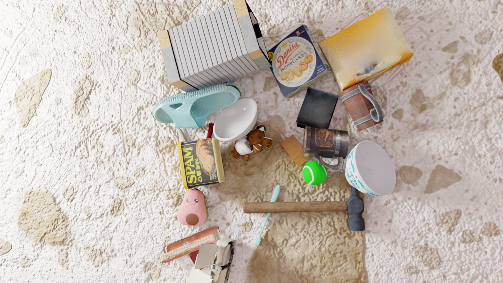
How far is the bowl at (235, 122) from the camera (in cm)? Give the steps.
Opposite edges: (213, 135), (257, 107)
Physical span parallel to the image plane ≈ 14.6 cm
Span in the image = √((257 − 213)² + (135 − 107)²) = 52 px
Focal length ≈ 360 px
Depth = focal length × physical span ÷ span in the image = 360 × 14.6 ÷ 52 = 101.1 cm
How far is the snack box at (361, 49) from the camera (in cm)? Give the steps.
Opposite edges: (329, 66), (401, 29)
Physical span parallel to the image plane ≈ 21.0 cm
Span in the image = √((401 − 329)² + (66 − 29)²) = 81 px
Depth = focal length × physical span ÷ span in the image = 360 × 21.0 ÷ 81 = 93.3 cm
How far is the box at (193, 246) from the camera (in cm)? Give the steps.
Opposite edges: (159, 258), (218, 234)
Physical span parallel to the image plane ≈ 18.4 cm
Span in the image = √((218 − 159)² + (258 − 234)²) = 64 px
Depth = focal length × physical span ÷ span in the image = 360 × 18.4 ÷ 64 = 103.5 cm
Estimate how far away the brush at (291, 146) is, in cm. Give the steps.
Opposite edges: (276, 125), (305, 162)
Physical span parallel to the image plane ≈ 13.1 cm
Span in the image = √((305 − 276)² + (162 − 125)²) = 47 px
Depth = focal length × physical span ÷ span in the image = 360 × 13.1 ÷ 47 = 100.3 cm
